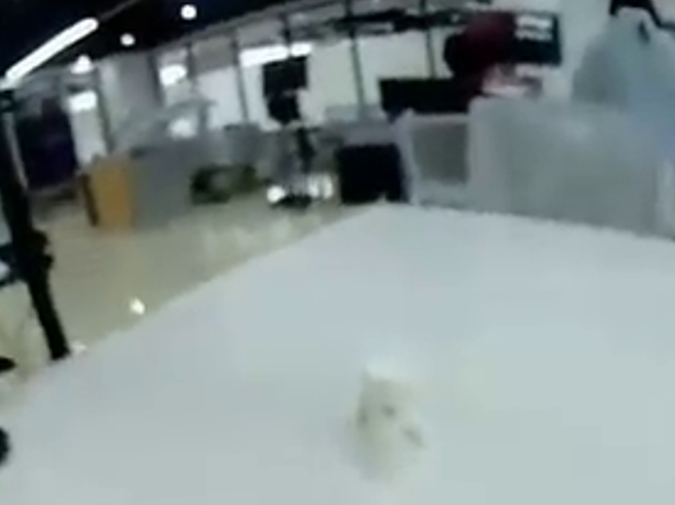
1. What's the range from the camera to the point at (347, 109) in meters? Reply in plain English.
Depth: 5.88 m.
2. I need to know: is the point at (293, 143) nearer the camera than the point at (487, 447) is? Write 1 for yes and 0 for no.
0
3. checking depth order, the point at (398, 442) or the point at (413, 69) nearer the camera? Reply in plain English.
Going with the point at (398, 442).
